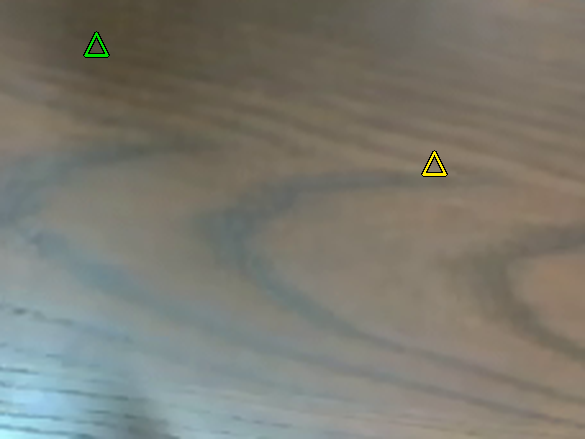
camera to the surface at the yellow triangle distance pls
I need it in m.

Approx. 0.350 m.

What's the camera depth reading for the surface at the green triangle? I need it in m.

Approx. 0.320 m.

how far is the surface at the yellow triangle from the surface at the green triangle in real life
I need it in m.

Approx. 0.146 m.

